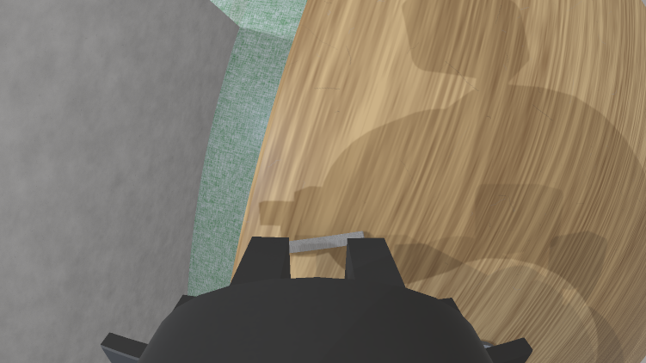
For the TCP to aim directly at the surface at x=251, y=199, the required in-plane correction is 2.8 cm to the left and 1.9 cm up.
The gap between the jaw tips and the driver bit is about 1.1 cm.
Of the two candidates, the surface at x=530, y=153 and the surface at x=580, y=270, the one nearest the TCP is the surface at x=530, y=153.
